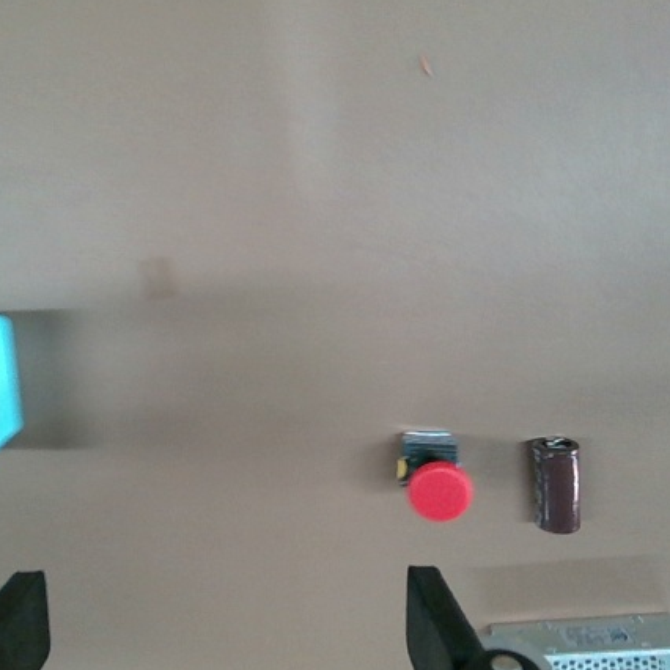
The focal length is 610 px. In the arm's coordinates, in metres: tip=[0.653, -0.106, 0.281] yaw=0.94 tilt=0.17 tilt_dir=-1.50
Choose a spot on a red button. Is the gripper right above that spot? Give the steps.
Red button: pixel (441, 488)
Where the gripper would land: (307, 359)
Offset right in the image ≈ 0.087 m
Offset up in the image ≈ -0.063 m
Image right, in the arm's axes = (cos(yaw), sin(yaw)) = (cos(0.94), sin(0.94)) = (0.590, 0.808)
Image up, in the arm's axes = (-sin(yaw), cos(yaw)) = (-0.808, 0.590)
Move = offset right × image right + offset up × image up = 0.087 × (0.590, 0.808) + (-0.063) × (-0.808, 0.590) = (0.102, 0.033) m
Target = tip + move = (0.653, -0.106) + (0.102, 0.033) = (0.755, -0.073) m
Length of the move = √(0.102² + 0.033²) = 0.107 m
Lined up (within 0.02 m)? 0.107 ≥ 0.02, so no
